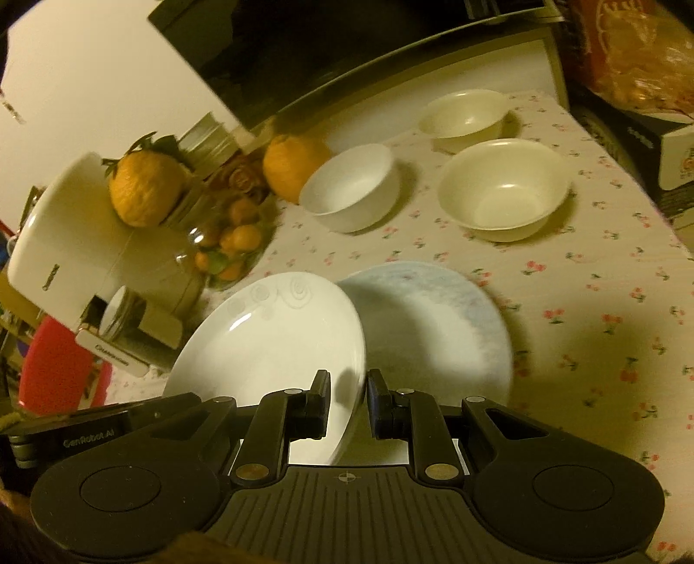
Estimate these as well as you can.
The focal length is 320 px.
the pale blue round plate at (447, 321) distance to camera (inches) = 8.5
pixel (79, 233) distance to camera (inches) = 11.7
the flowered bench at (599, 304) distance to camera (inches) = 6.7
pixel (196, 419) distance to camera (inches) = 3.0
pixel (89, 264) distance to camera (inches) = 12.4
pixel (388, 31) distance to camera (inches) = 10.8
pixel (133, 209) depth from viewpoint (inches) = 11.7
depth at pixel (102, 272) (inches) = 12.9
